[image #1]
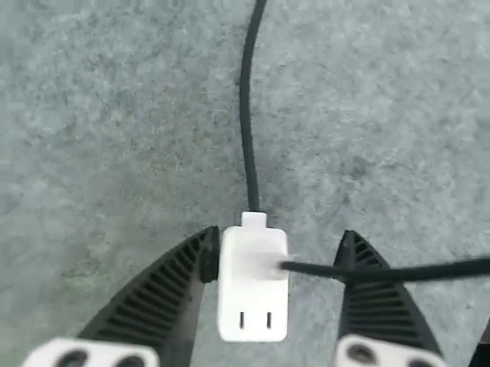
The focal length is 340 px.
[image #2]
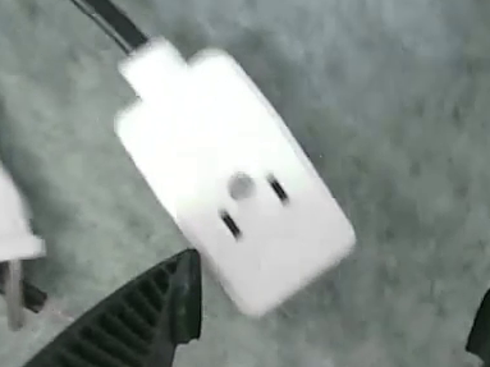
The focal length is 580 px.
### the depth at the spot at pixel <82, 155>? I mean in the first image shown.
17.3 cm.

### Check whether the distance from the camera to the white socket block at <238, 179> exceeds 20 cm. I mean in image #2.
No.

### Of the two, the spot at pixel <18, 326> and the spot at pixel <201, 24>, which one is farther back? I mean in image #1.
The spot at pixel <201, 24>.

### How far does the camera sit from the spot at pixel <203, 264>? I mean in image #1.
11.3 cm.

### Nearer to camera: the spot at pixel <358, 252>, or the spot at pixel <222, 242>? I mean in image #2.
The spot at pixel <222, 242>.

